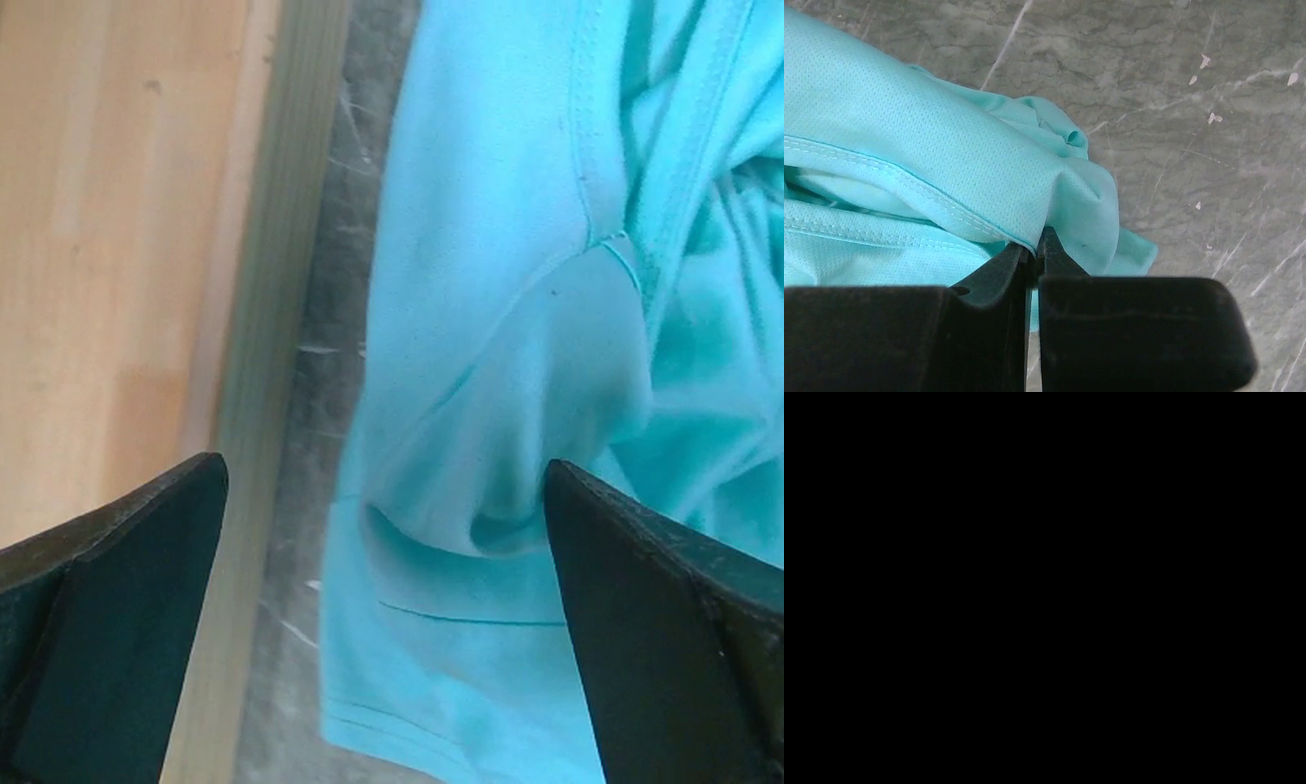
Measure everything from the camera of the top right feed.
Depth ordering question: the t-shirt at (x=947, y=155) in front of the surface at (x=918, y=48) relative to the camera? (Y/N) Y
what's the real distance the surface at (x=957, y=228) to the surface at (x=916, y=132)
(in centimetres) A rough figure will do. about 4 cm
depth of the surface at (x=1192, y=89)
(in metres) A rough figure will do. about 0.23 m
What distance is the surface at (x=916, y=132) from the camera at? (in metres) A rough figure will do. about 0.13 m
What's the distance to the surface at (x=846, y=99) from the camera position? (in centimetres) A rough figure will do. about 13 cm
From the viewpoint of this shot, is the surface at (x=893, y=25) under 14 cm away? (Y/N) N
